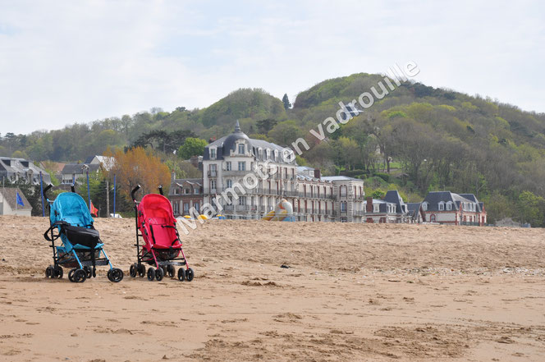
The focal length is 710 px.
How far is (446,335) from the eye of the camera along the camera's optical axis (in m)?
10.1

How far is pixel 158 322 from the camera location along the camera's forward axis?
9969 mm

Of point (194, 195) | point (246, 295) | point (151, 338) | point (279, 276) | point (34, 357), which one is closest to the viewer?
point (34, 357)

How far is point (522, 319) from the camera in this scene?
12.0 m

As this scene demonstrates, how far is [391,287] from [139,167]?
6144cm

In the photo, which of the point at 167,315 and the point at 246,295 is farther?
the point at 246,295

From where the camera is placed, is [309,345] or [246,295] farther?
[246,295]

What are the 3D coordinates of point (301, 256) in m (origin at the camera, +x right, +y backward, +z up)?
(0.91, -22.25, -2.36)

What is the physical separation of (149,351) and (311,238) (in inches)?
735

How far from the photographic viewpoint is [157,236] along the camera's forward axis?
625 inches

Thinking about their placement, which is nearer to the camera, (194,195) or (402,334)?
(402,334)

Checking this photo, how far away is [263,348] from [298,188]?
2627 inches

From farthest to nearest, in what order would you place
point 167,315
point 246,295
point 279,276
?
point 279,276, point 246,295, point 167,315

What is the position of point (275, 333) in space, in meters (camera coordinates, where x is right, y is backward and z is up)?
(0.04, -9.56, -2.05)

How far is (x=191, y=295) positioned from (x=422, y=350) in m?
5.29

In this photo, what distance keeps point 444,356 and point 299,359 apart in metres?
1.92

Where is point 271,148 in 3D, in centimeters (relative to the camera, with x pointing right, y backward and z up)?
(-13, -7500, 346)

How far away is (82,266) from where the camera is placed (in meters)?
14.4

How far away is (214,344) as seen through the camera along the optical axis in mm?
8695

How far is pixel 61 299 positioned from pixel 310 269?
364 inches

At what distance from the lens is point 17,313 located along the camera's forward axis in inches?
391

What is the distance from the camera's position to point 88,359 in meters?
7.66

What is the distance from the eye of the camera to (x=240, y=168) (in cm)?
6938
